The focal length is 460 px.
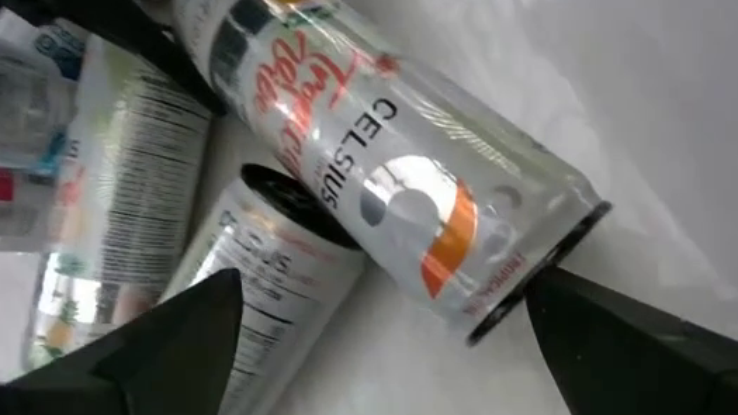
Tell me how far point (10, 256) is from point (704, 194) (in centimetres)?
39.6

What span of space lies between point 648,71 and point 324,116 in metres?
0.11

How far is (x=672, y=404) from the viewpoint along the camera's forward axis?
6.7 centimetres

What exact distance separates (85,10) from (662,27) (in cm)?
18.3

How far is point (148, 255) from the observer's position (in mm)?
187

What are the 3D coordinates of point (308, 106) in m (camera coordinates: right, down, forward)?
(-0.017, -0.027, 0.123)

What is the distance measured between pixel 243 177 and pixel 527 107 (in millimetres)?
103

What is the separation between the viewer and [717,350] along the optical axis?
6.6 centimetres

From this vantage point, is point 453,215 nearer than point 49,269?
Yes

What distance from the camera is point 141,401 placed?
6.2cm

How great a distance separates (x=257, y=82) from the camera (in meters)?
0.13

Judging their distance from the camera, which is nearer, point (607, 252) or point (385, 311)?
point (607, 252)

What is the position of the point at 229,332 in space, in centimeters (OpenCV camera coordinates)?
(-2.9, 2.6, 9.4)

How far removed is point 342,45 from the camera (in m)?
0.13

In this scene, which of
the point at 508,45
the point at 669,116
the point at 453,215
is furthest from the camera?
the point at 508,45

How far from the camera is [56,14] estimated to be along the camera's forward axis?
0.14 meters

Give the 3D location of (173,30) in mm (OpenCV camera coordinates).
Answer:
(-67, -60, 151)

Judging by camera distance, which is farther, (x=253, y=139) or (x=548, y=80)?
(x=253, y=139)

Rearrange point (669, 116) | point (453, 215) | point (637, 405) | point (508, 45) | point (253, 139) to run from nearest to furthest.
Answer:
point (637, 405) → point (453, 215) → point (669, 116) → point (508, 45) → point (253, 139)

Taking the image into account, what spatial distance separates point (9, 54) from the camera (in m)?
0.19

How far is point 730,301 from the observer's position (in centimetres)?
13.6

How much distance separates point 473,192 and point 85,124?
0.545ft

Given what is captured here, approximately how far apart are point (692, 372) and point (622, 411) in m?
0.02
